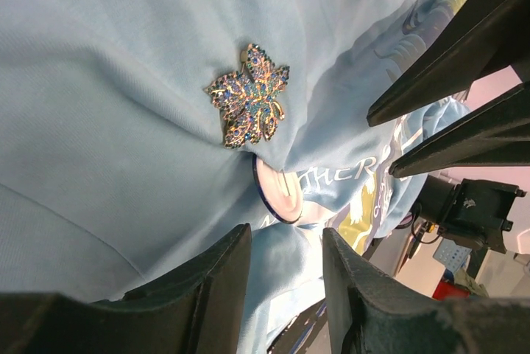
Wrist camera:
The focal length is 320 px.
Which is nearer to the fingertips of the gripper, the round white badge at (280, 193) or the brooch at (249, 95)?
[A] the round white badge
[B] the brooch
A
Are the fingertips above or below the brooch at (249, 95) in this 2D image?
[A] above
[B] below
B
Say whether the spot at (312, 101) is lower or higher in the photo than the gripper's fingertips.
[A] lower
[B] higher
B
